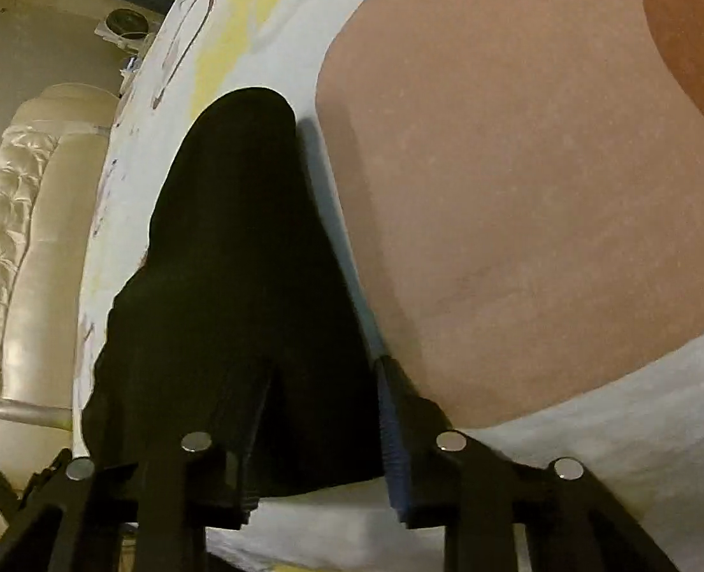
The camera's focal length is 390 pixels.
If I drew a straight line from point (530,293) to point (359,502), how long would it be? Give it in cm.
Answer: 8
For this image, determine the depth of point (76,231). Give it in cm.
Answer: 118
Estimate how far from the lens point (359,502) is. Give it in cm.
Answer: 11
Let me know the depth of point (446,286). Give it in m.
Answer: 0.10
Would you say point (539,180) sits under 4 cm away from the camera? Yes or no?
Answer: No
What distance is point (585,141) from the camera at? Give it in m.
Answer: 0.07
